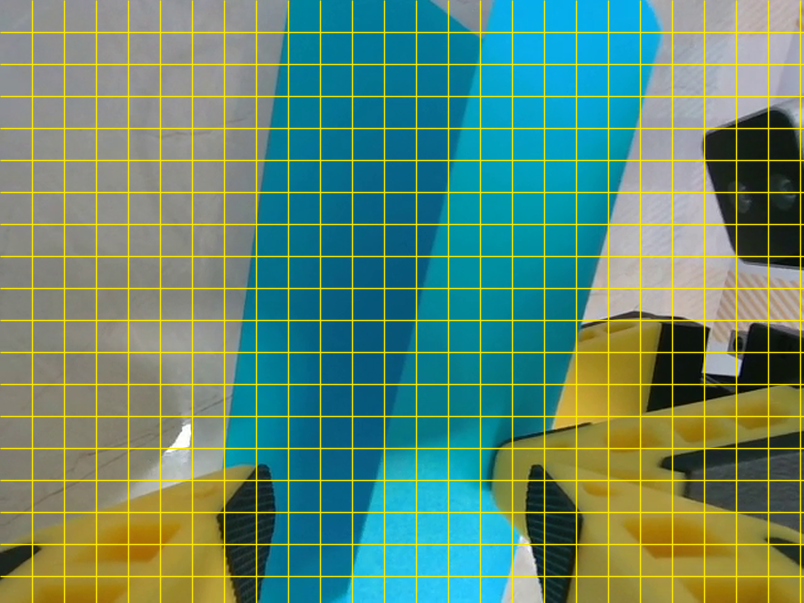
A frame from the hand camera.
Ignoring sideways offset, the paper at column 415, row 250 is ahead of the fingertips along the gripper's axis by 11 mm.
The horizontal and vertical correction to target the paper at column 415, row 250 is 3 mm right and 44 mm up.
